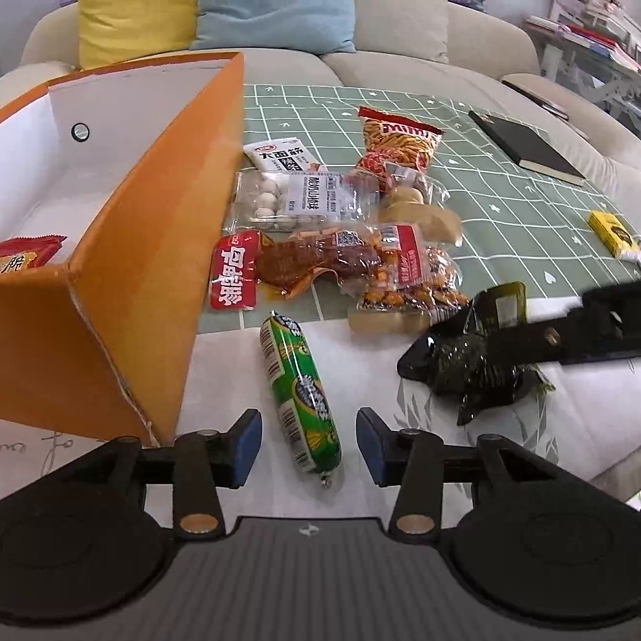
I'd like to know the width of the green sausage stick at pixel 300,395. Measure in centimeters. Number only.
2
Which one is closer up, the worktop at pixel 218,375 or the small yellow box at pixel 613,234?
worktop
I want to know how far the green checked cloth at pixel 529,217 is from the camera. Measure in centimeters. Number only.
33
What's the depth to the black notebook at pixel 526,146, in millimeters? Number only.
456
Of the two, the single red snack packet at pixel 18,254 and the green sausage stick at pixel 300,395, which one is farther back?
single red snack packet
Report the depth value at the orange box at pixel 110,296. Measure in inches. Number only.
4
